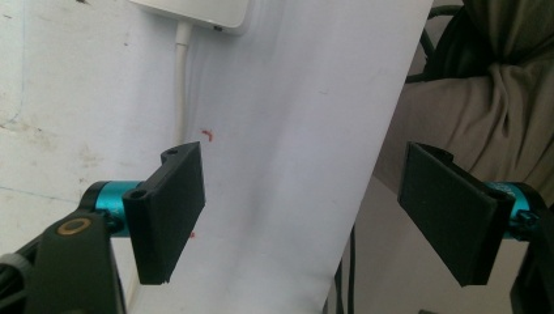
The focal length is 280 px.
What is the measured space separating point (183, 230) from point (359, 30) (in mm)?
200

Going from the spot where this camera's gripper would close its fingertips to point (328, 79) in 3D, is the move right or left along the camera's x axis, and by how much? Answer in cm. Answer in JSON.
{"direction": "right", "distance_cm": 3.2}

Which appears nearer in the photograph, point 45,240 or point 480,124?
point 45,240

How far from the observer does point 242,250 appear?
26.7 cm

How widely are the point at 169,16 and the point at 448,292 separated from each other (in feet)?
4.345

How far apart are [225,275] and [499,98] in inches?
15.75

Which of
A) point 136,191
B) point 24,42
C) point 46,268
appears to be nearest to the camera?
point 46,268

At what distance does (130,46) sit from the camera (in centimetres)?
22.0

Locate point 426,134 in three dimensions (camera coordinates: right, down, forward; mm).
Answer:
(195, -30, 369)

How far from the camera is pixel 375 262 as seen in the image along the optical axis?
1.050 meters

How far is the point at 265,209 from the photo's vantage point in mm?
257

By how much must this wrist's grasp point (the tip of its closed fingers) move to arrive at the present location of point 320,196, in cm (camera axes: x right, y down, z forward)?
(2.9, 2.8, 14.0)

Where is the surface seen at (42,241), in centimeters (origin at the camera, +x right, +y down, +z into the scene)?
(-5.0, 1.8, 6.0)

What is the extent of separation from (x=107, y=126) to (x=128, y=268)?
13.6cm

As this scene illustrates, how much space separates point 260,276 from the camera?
27.4cm

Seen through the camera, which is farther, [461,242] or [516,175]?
[516,175]

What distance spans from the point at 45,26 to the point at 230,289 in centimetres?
27.2

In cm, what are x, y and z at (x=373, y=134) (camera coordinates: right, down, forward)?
(8.1, -1.9, 24.0)

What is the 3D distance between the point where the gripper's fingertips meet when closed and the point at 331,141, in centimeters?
13.4

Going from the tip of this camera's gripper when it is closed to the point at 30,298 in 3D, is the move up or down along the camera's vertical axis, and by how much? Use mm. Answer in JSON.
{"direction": "down", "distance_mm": 16}

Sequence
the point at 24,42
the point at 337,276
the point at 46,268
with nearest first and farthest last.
the point at 46,268 → the point at 24,42 → the point at 337,276

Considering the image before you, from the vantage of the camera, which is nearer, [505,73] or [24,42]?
[24,42]

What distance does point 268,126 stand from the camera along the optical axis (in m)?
0.238

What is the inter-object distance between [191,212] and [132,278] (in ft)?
0.736

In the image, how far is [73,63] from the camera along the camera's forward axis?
0.732 feet

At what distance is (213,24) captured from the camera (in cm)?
19.0

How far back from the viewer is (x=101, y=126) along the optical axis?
23.6cm
